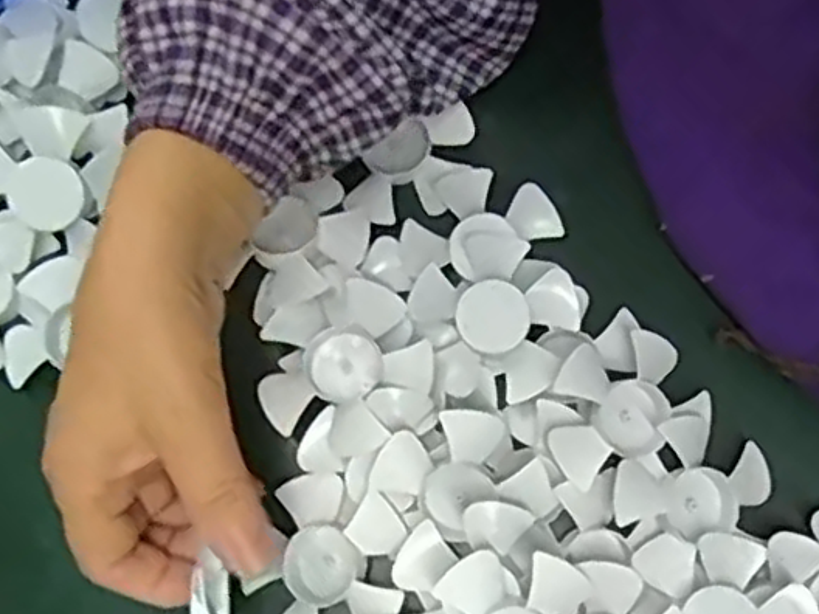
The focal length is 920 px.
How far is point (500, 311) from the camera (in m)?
0.39
